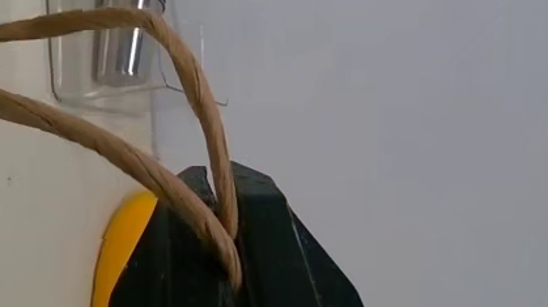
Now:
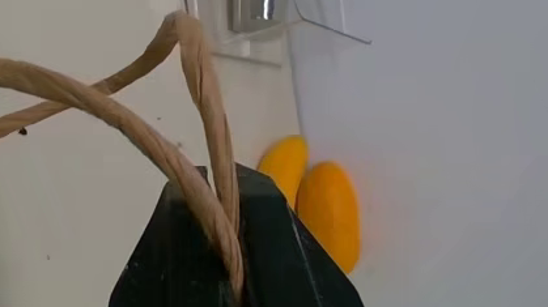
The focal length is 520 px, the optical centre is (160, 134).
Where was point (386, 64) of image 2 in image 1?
[239, 127]
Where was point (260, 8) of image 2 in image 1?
[126, 62]
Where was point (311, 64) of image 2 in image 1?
[170, 119]
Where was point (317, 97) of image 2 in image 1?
[173, 152]
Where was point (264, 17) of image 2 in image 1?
[129, 72]
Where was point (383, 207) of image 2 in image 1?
hidden
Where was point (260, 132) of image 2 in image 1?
[115, 185]
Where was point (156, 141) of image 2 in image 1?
moved
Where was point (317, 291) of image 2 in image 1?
on the gripper
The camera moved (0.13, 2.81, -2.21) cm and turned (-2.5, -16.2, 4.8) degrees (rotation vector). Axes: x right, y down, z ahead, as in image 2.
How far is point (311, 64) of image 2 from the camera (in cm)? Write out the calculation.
In image 1: (170, 119)
Lens distortion: small
With the camera's turn undone = (170, 119) rotated by (2.5, 16.2, -4.8) degrees = (320, 88)
Shift in y = 88 − 64 = 24 px
Pixels from centre = 88 − 134 = -46 px
Depth = (focal length × move down − pixels from centre × move ahead) / shift = (520 × 2.81 − (-46) × (-2.21)) / 24 = (1461.2 − 101.66) / 24 = 1359.54 / 24 = 56.6 cm
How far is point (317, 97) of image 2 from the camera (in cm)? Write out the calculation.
In image 1: (173, 152)
Lens distortion: small
With the camera's turn undone = (173, 152) rotated by (2.5, 16.2, -4.8) degrees = (326, 122)
Shift in y = 122 − 97 = 25 px
Pixels from centre = 122 − 134 = -12 px
Depth = (focal length × move down − pixels from centre × move ahead) / shift = (520 × 2.81 − (-12) × (-2.21)) / 25 = (1461.2 − 26.52) / 25 = 1434.68 / 25 = 57.4 cm
